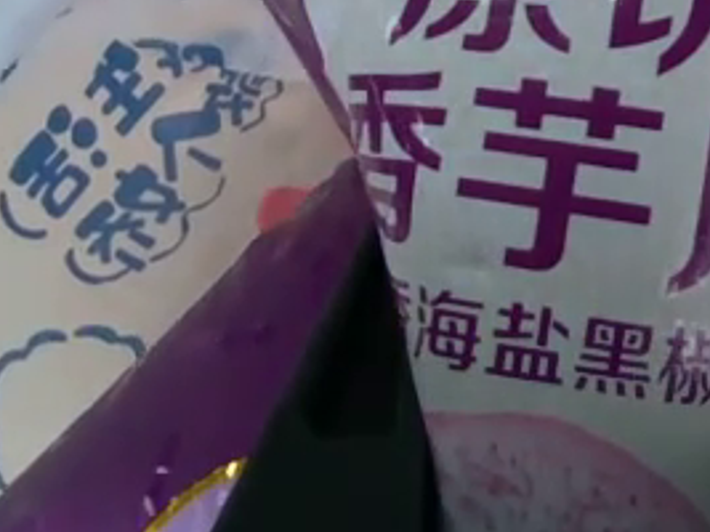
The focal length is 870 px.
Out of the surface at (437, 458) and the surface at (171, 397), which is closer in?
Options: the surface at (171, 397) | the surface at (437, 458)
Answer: the surface at (437, 458)
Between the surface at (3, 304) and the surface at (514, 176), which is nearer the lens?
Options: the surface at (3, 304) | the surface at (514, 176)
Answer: the surface at (514, 176)
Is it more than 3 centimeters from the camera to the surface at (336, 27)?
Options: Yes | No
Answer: Yes
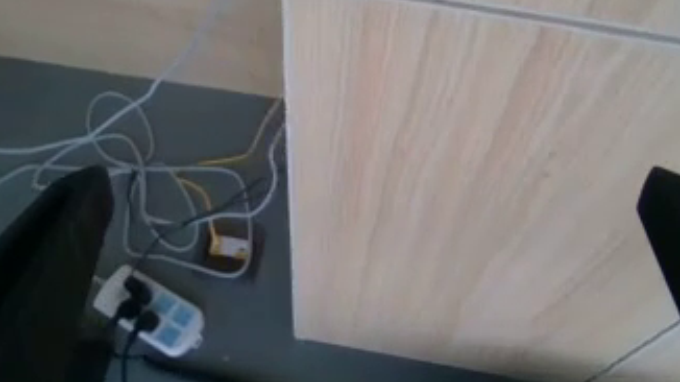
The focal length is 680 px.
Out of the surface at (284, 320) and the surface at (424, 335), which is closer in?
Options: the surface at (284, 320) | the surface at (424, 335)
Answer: the surface at (424, 335)
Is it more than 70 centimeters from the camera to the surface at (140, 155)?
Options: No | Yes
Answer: Yes
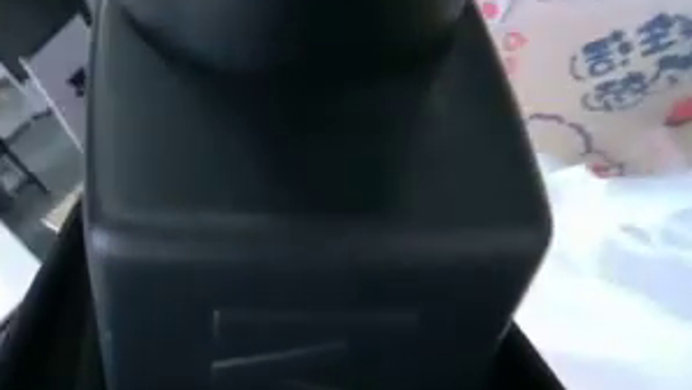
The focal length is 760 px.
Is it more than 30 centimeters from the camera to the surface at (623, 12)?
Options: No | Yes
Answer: Yes
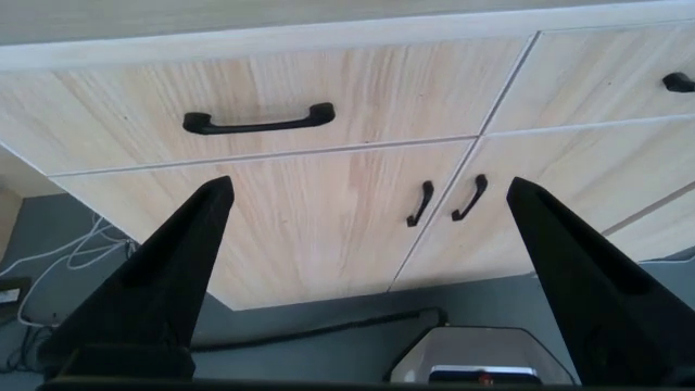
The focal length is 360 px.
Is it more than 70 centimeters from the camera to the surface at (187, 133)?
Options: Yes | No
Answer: No
